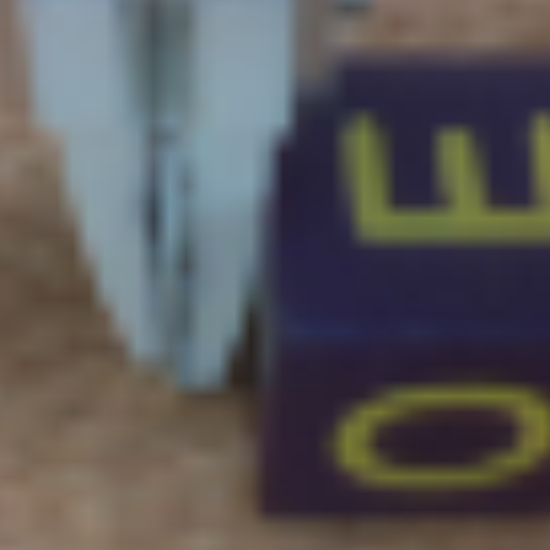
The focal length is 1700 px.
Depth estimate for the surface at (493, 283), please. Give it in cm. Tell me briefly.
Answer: The surface at (493, 283) is at a depth of 15.8 centimetres.
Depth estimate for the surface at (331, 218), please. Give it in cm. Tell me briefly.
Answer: The surface at (331, 218) is at a depth of 21.7 centimetres.
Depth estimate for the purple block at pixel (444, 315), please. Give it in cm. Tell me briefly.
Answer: The purple block at pixel (444, 315) is at a depth of 15.9 centimetres.
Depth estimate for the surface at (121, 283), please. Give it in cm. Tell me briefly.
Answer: The surface at (121, 283) is at a depth of 22.8 centimetres.
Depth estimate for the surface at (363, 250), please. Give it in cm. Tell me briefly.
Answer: The surface at (363, 250) is at a depth of 21.3 centimetres.
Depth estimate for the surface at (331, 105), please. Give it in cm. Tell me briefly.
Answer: The surface at (331, 105) is at a depth of 22.6 centimetres.
